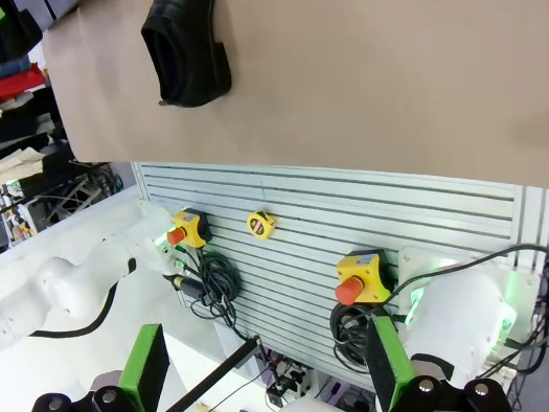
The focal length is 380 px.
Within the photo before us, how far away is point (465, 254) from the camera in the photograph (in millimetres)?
537

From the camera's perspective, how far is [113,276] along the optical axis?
903mm

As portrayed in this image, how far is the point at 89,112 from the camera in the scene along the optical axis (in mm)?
829

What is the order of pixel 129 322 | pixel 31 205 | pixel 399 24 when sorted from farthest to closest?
pixel 31 205 > pixel 129 322 > pixel 399 24

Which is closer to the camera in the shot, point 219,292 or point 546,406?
point 219,292

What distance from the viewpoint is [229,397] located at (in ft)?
3.70

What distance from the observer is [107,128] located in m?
0.80

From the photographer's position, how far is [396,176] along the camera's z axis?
22.41 inches

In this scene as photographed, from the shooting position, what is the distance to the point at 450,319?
1.555 ft

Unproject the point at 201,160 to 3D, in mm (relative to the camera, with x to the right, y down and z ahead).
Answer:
(-124, -78, 635)

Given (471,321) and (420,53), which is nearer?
(420,53)

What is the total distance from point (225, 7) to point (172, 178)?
59.1 centimetres

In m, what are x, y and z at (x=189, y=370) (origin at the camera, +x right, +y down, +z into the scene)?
(-0.299, 0.586, 1.244)

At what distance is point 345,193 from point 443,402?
22.27 inches

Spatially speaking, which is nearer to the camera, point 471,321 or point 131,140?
point 471,321

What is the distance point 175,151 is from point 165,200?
40.2 centimetres

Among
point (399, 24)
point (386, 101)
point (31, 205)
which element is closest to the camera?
point (399, 24)

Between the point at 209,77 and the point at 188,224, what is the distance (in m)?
0.51

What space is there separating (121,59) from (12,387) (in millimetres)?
1647

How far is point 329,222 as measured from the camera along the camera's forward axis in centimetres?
69.8

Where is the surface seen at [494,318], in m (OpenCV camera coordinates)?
(0.331, 0.165, 0.487)

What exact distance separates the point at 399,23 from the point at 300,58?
0.13m

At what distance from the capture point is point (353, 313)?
28.56 inches
